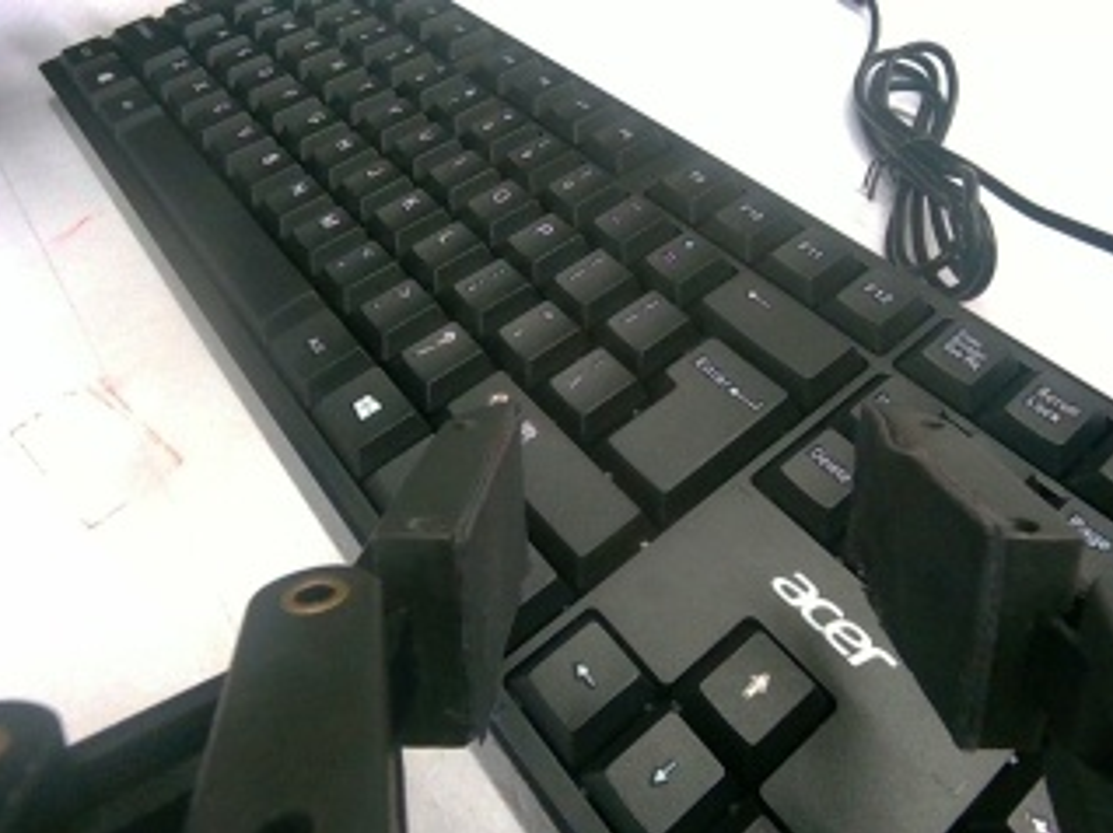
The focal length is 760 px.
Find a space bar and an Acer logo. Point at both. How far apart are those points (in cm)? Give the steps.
Space bar: pixel (253, 274), depth ~ 18.5 cm
Acer logo: pixel (852, 642), depth ~ 12.2 cm
Gap in the image plane ~ 14.5 cm
Depth gap = 18.5 - 12.2 = 6.3 cm
Straight-line distance = sqrt(gap in the image plane**2 + depth gap**2) = sqrt(14.5**2 + 6.3**2) = 15.8 cm
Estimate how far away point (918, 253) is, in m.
0.197
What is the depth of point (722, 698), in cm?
11.6
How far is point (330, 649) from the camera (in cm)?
6.2
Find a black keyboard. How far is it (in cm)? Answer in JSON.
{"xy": [456, 243], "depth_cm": 18.2}
